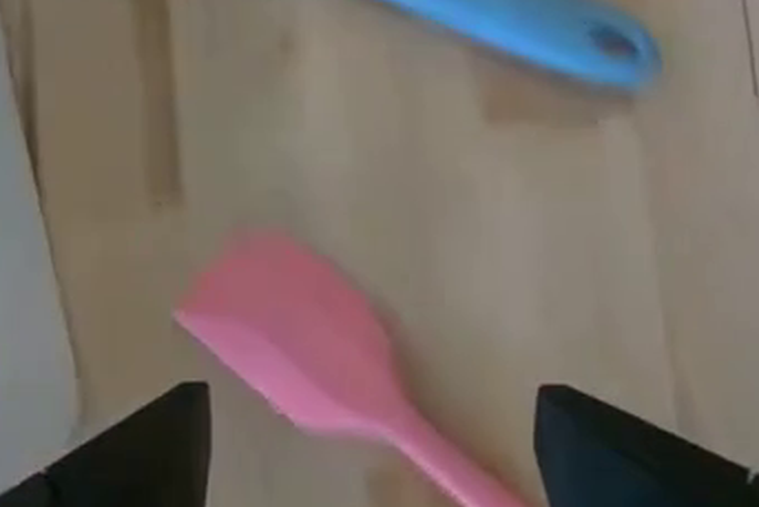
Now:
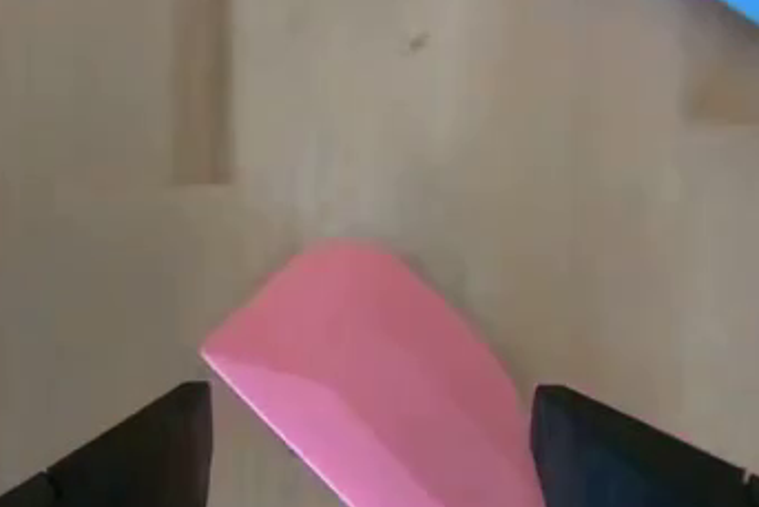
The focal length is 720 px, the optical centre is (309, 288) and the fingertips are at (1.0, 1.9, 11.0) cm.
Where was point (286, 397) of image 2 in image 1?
[227, 336]
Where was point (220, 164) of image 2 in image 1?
[175, 190]
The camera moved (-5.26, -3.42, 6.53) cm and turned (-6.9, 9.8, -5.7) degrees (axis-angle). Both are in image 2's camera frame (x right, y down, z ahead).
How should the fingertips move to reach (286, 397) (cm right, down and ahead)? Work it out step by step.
Same point in image 1: (227, 336)
Lens distortion: small
Without the rotation = (227, 336) rotated by (6.9, -9.8, 5.7) degrees = (98, 234)
Shift in x = 98 - 286 = -188 px
Pixels from centre = 98 - 309 = -211 px
Depth = (focal length · move right - pixels from centre · move ahead) / shift = (720 · (-5.26) - (-211) · 6.53) / (-188) = (-3787.2 - (-1377.83)) / (-188) = -2409.37 / (-188) = 12.8 cm
Right of the camera = (x - centre x) · depth / focal length = (286 - 309) · 12.8 / 720 = -0.4 cm
Down from the camera = (y - centre y) · depth / focal length = (397 - 288) · 12.8 / 720 = 1.9 cm
Offset = (right, down, depth) - fingertips = (-0.4, 1.9, 12.8) - (1.0, 1.9, 11.0) = (-1.4, 0.0, 1.8) cm
Between the fingers? no
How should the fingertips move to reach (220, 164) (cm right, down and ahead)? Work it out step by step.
Same point in image 1: (175, 190)
Lens distortion: small
Without the rotation = (175, 190) rotated by (6.9, -9.8, 5.7) degrees = (53, 72)
Shift in x = 53 - 220 = -167 px
Pixels from centre = 53 - 309 = -256 px
Depth = (focal length · move right - pixels from centre · move ahead) / shift = (720 · (-5.26) - (-256) · 6.53) / (-167) = (-3787.2 - (-1671.68)) / (-167) = -2115.52 / (-167) = 12.7 cm
Right of the camera = (x - centre x) · depth / focal length = (220 - 309) · 12.7 / 720 = -1.6 cm
Down from the camera = (y - centre y) · depth / focal length = (164 - 288) · 12.7 / 720 = -2.2 cm
Offset = (right, down, depth) - fingertips = (-1.6, -2.2, 12.7) - (1.0, 1.9, 11.0) = (-2.6, -4.1, 1.7) cm
Between the fingers? no
